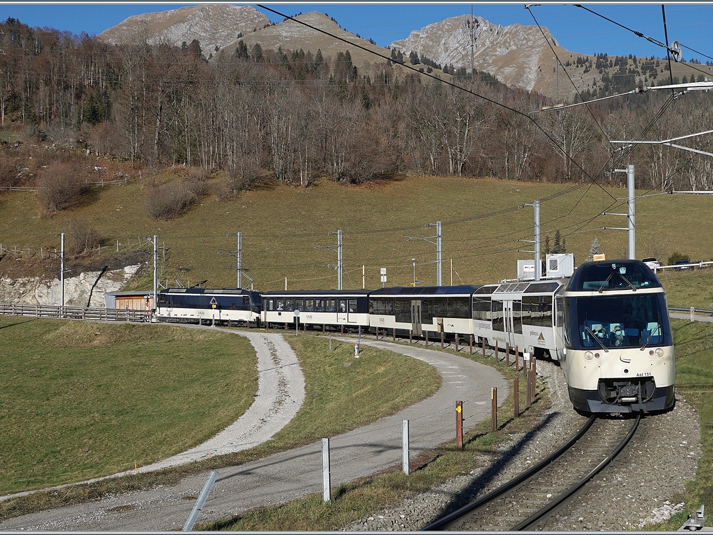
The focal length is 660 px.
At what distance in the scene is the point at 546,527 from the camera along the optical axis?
30.2 feet

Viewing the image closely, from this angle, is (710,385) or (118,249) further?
(118,249)

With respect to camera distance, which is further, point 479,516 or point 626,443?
point 626,443

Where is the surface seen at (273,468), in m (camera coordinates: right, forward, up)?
(-1.71, 13.64, -4.14)

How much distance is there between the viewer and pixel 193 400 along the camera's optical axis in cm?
3157

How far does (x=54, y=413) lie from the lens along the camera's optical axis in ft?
97.3

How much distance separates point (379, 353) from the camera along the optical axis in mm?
34814

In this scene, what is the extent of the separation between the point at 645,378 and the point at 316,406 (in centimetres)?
1561

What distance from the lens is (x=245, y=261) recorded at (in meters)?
75.8

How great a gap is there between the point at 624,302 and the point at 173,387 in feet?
86.3

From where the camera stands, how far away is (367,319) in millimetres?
48220

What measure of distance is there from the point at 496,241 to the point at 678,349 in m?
47.9

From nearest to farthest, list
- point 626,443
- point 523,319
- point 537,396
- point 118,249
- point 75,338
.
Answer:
point 626,443
point 537,396
point 523,319
point 75,338
point 118,249

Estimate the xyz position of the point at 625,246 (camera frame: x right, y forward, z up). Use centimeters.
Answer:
(2895, 7110, 231)

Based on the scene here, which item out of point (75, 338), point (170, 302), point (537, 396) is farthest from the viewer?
point (170, 302)

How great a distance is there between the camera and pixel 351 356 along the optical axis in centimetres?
3678

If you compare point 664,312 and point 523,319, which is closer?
point 664,312

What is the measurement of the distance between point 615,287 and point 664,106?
9784 mm

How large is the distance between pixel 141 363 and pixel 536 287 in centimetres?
2671

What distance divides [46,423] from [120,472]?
1176 cm

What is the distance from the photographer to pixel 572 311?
48.4 feet

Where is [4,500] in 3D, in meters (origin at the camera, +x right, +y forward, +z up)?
(-7.10, 13.32, -4.69)

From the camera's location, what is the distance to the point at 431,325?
1587 inches
